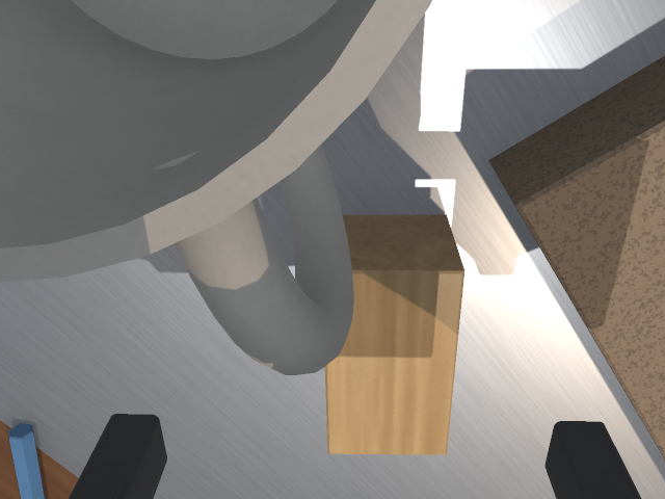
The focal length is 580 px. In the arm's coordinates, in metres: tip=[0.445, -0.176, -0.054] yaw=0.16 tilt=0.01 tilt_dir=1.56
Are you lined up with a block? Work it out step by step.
Block: pixel (397, 338)
Where the gripper would land: (355, 361)
Gap right in the image ≈ 0.009 m
Gap up in the image ≈ 0.007 m
Image right, in the arm's axes = (cos(yaw), sin(yaw)) = (cos(0.16), sin(0.16)) = (0.987, 0.159)
Image up, in the arm's axes = (-sin(yaw), cos(yaw)) = (-0.159, 0.987)
Move = gap right × image right + gap up × image up = 0.009 × (0.987, 0.159) + 0.007 × (-0.159, 0.987) = (0.008, 0.008) m
New position = tip + move = (0.445, -0.176) + (0.008, 0.008) = (0.453, -0.168) m
Distance to move = √(0.008² + 0.008²) = 0.011 m
Lined up (within 0.02 m)? 0.011 < 0.02, so yes
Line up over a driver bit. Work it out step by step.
Driver bit: pixel (26, 462)
Where the gripper would land: (355, 361)
Gap right in the image ≈ -0.099 m
Gap up in the image ≈ -0.057 m
Image right, in the arm's axes = (cos(yaw), sin(yaw)) = (cos(0.16), sin(0.16)) = (0.987, 0.159)
Image up, in the arm's axes = (-sin(yaw), cos(yaw)) = (-0.159, 0.987)
Move = gap right × image right + gap up × image up = -0.099 × (0.987, 0.159) + (-0.057) × (-0.159, 0.987) = (-0.089, -0.072) m
New position = tip + move = (0.445, -0.176) + (-0.089, -0.072) = (0.356, -0.248) m
Distance to move = √((-0.089)² + (-0.072)²) = 0.114 m
Lined up already (within 0.02 m)? 0.114 ≥ 0.02, so no
